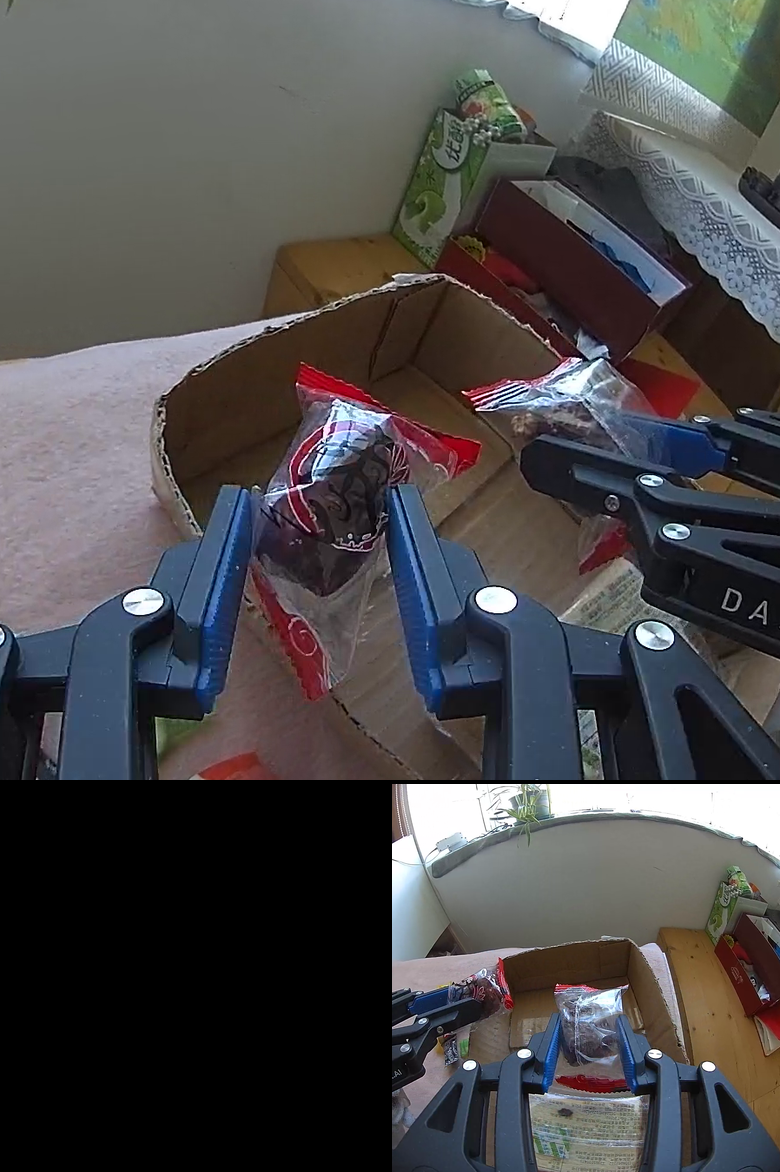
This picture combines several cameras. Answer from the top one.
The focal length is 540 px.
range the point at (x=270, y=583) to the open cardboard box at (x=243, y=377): 10.0 cm
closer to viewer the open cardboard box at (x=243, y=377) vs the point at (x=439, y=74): the open cardboard box at (x=243, y=377)
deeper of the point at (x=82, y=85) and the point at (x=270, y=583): the point at (x=82, y=85)
